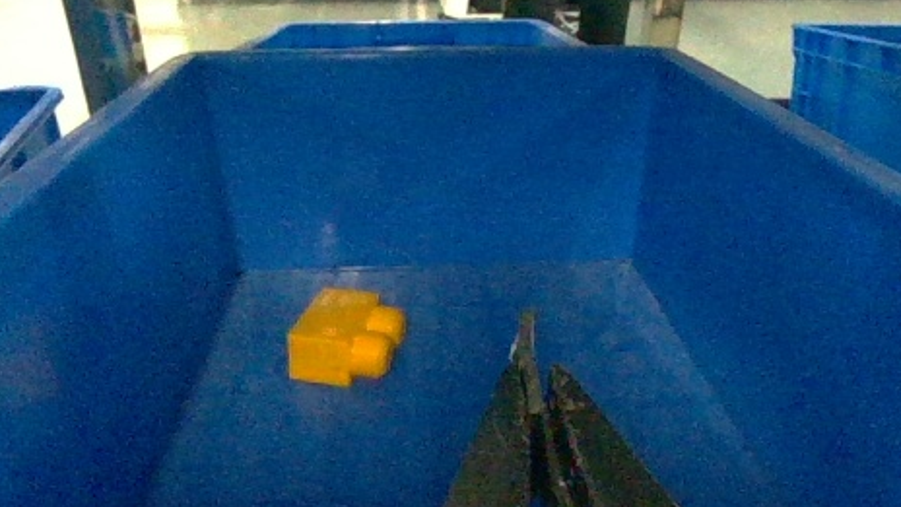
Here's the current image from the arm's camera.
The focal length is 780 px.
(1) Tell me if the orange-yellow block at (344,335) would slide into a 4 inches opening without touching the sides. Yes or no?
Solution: Yes.
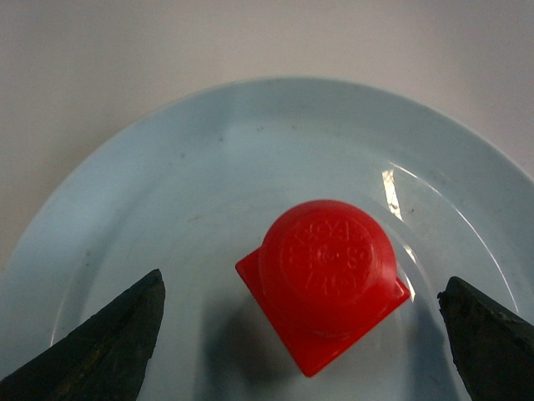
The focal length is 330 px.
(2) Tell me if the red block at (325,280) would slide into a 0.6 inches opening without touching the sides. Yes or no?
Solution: No.
